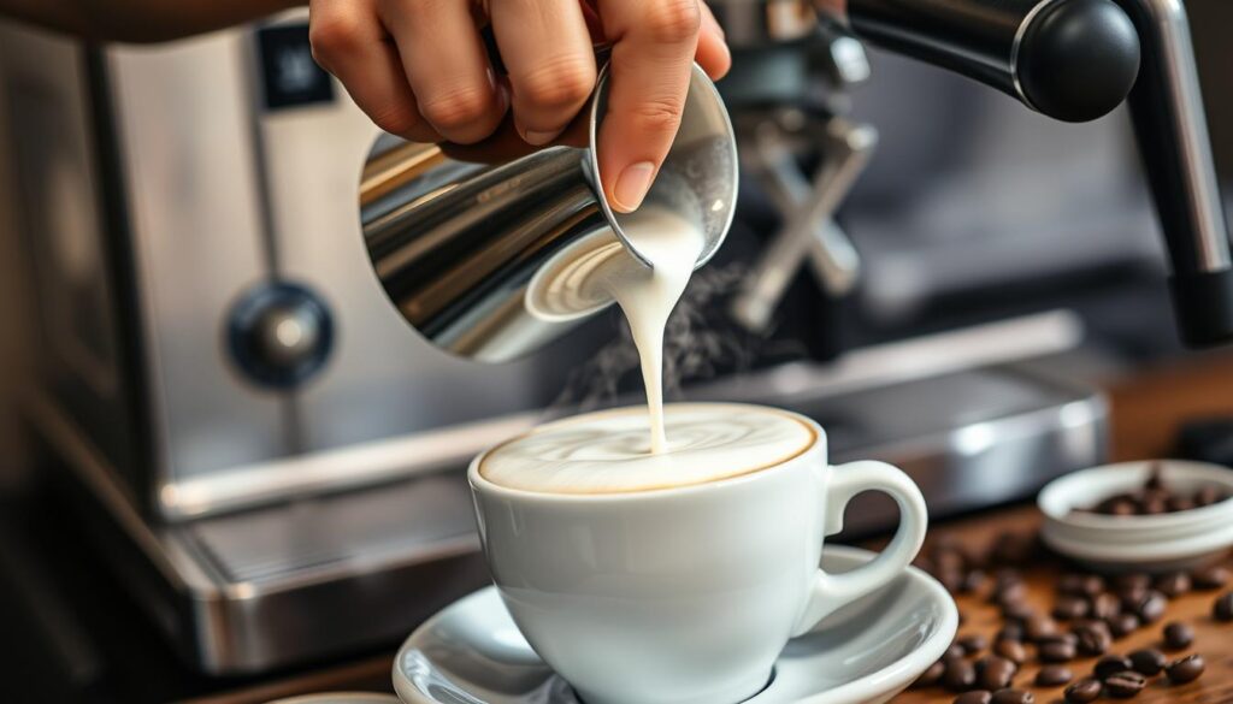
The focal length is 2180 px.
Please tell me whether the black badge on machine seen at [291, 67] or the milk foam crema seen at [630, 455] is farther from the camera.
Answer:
black badge on machine
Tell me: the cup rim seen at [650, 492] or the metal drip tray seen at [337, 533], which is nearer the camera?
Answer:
cup rim
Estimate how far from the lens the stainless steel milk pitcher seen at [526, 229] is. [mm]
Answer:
581
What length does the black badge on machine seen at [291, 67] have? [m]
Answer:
0.030
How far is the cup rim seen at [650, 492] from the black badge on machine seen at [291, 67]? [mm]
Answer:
263
